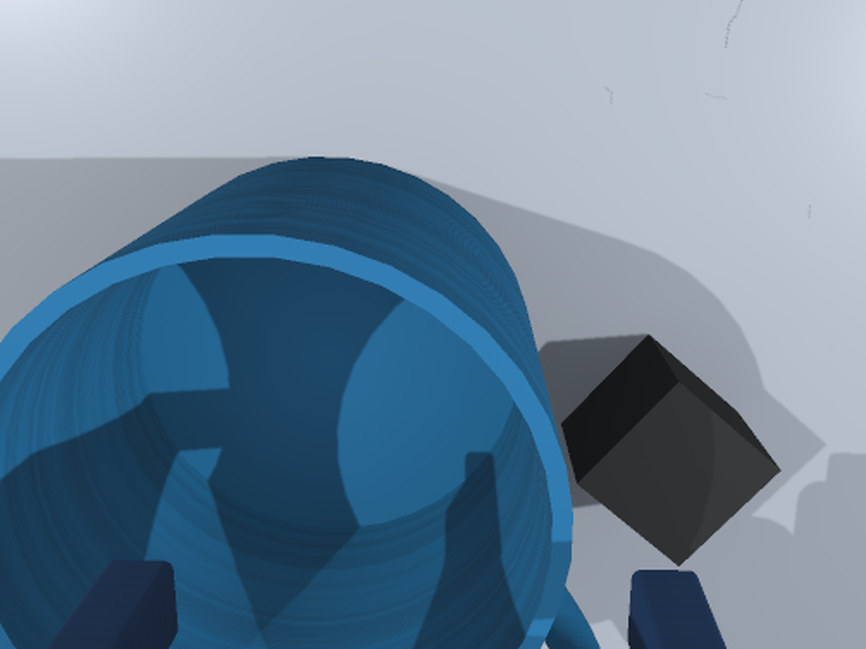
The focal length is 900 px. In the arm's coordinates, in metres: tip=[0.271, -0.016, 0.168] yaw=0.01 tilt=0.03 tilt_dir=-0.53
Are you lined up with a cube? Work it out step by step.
Cube: at (665, 451)
Where the gripper would land: (424, 384)
Gap right in the image ≈ 0.049 m
Gap up in the image ≈ -0.003 m
Image right, in the arm's axes = (cos(yaw), sin(yaw)) = (cos(0.01), sin(0.01)) = (1.000, 0.010)
Image up, in the arm's axes = (-sin(yaw), cos(yaw)) = (-0.010, 1.000)
Move = gap right · image right + gap up · image up = 0.049 · (1.000, 0.010) + (-0.003) · (-0.010, 1.000) = (0.049, -0.003) m
New position = tip + move = (0.271, -0.016) + (0.049, -0.003) = (0.320, -0.019) m
Distance to move = √(0.049² + (-0.003)²) = 0.049 m
Lined up (within 0.02 m)? 0.049 ≥ 0.02, so no
